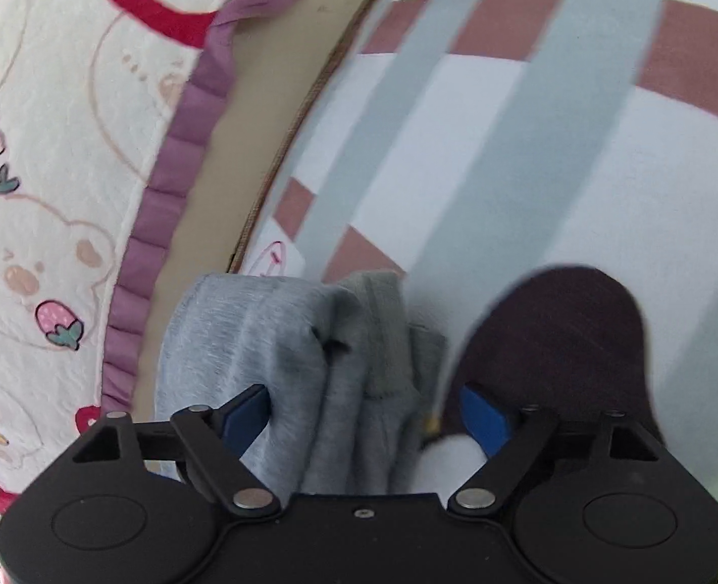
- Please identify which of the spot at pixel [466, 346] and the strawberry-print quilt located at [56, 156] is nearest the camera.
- The spot at pixel [466, 346].
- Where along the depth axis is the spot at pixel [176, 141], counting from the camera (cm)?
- 30.7 centimetres.
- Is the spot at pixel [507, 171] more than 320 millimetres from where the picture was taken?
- No.
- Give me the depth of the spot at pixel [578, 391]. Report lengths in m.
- 0.109 metres.
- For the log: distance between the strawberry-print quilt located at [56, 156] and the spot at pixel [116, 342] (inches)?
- 8.9 inches.
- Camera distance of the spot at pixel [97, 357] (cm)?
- 37.9 centimetres.
